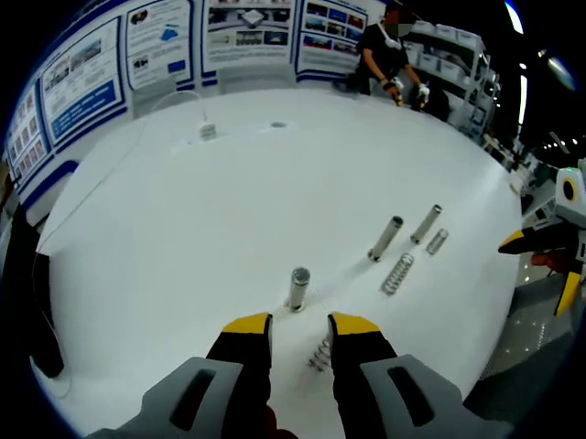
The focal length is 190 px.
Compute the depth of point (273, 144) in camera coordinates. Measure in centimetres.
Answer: about 35.3 cm
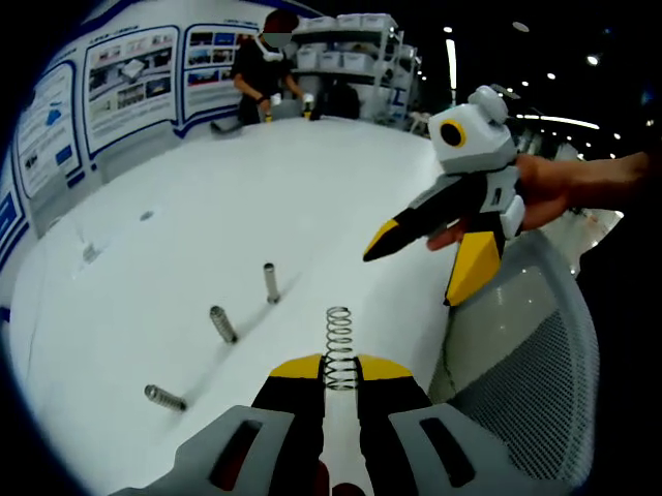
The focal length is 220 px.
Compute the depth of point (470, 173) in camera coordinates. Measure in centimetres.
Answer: about 16.8 cm
